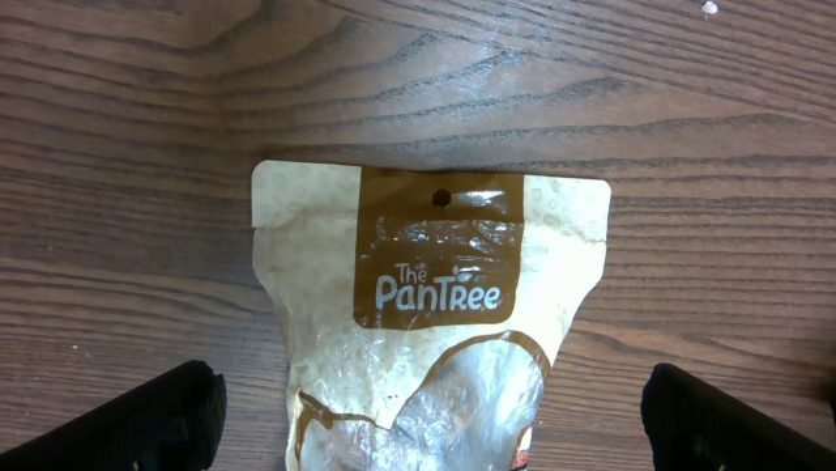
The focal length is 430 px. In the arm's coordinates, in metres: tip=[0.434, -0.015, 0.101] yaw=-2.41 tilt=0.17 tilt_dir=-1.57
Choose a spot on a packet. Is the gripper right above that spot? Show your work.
Packet: pixel (427, 270)
Spot straight below the gripper: (394, 257)
Error right in the picture ≈ 0.013 m
Error up in the picture ≈ -0.006 m
Picture right, in the arm's axes = (cos(yaw), sin(yaw)) = (cos(-2.41), sin(-2.41)) = (-0.744, -0.668)
Picture up, in the arm's axes = (-sin(yaw), cos(yaw)) = (0.668, -0.744)
Move = error right × picture right + error up × picture up = 0.013 × (-0.744, -0.668) + (-0.006) × (0.668, -0.744) = (-0.014, -0.004) m
Target = tip + move = (0.434, -0.015) + (-0.014, -0.004) = (0.420, -0.019) m
Length of the move = √((-0.014)² + (-0.004)²) = 0.015 m
Lined up (within 0.02 m)? 0.015 < 0.02, so yes
